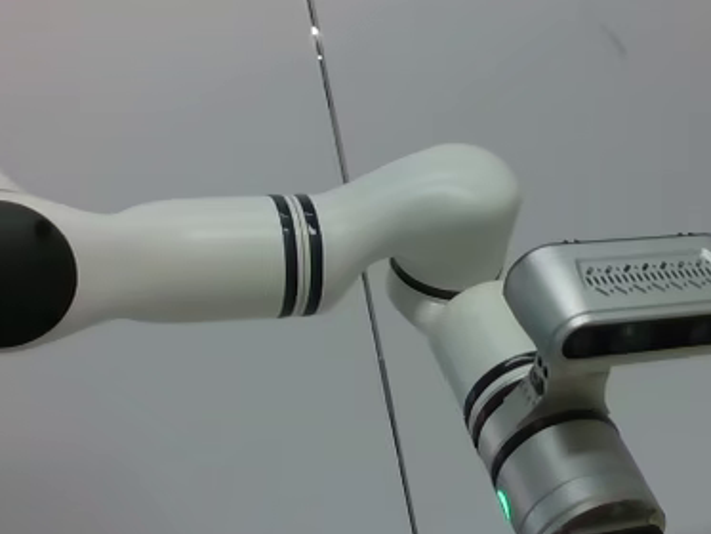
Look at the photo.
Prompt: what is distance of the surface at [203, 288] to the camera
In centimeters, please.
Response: Its depth is about 53.0 cm.

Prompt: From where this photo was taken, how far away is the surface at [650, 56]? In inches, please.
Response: Maybe 36.4 in.

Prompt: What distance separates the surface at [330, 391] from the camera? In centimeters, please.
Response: 90.6 cm from the camera.

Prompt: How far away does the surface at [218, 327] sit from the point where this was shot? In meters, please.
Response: Approximately 0.892 m.

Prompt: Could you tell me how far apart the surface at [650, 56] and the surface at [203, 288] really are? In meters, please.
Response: Roughly 0.531 m in a straight line.

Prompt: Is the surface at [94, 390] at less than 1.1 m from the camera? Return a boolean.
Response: True

